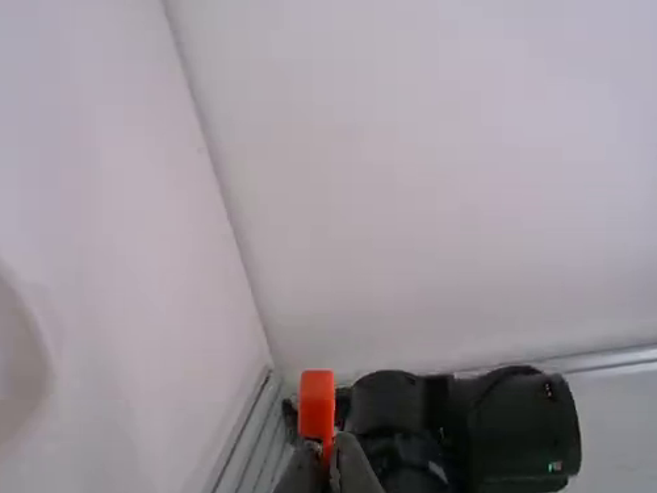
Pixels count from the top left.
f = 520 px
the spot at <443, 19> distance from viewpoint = 82 centimeters
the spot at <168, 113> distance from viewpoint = 80 centimeters
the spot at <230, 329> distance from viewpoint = 86 centimeters
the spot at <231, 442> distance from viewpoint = 76 centimeters
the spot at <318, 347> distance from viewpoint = 102 centimeters
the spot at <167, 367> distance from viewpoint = 65 centimeters
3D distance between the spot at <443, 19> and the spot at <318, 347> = 62 centimeters
